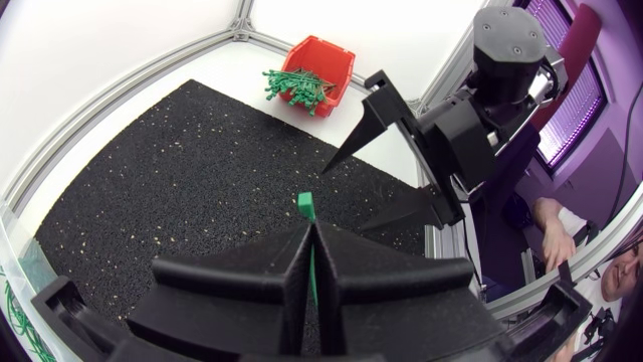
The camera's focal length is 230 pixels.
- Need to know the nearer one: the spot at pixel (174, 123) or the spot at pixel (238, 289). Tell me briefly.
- The spot at pixel (238, 289) is the nearer one.
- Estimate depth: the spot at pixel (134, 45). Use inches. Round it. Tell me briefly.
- Estimated at 13 inches.
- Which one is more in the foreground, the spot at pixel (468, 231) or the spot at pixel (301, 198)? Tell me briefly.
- Going with the spot at pixel (301, 198).
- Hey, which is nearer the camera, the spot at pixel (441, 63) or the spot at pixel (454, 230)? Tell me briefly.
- The spot at pixel (454, 230) sits closer.
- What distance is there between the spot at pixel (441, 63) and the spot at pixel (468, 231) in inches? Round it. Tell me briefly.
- Looks like 21 inches.
